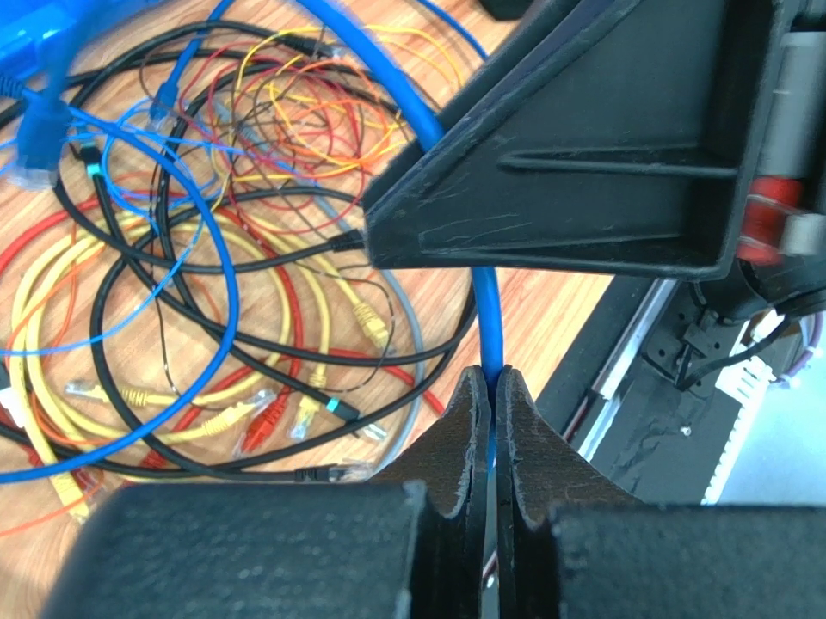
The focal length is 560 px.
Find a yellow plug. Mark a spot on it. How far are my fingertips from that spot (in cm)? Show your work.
Where the fingertips would meet: at (493, 386), depth ≈ 14.9 cm
Yellow plug: at (372, 323), depth ≈ 38.7 cm
Forward = object depth − fingertip depth = 38.7 − 14.9 = 23.8 cm
Right of the fingertips ≈ -8.5 cm
Down from the fingertips ≈ -1.3 cm
Distance = √(forward² + right² + down²) = √(23.8² + (-8.5)² + (-1.3)²) = 25.3 cm
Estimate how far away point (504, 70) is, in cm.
12.8
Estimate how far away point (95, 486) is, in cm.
30.8
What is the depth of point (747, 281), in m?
0.431
